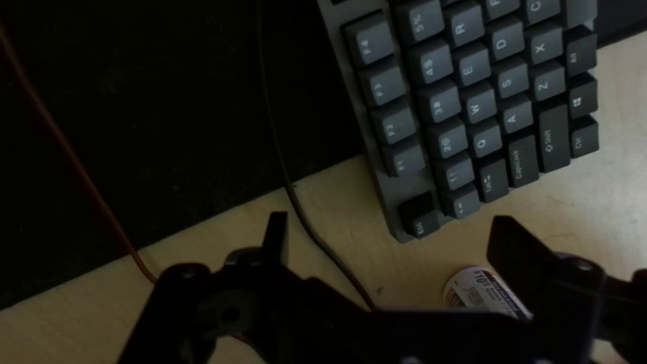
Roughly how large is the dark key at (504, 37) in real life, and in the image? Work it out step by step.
Physical size: about 1.7 cm
Edges: (487, 45), (522, 30)
Apparent size = sqrt((522 - 487)^2 + (45 - 30)^2) = 38 px
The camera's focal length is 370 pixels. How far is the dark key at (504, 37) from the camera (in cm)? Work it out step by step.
Depth = focal length * physical size / apparent size = 370 * 1.7 / 38 = 16.6 cm
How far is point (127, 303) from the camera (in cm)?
22.0
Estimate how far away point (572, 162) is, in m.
0.24
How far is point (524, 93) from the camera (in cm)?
18.2
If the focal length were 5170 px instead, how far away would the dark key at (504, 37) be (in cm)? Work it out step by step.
Depth = focal length * physical size / apparent size = 5170 * 1.7 / 38 = 231.3 cm
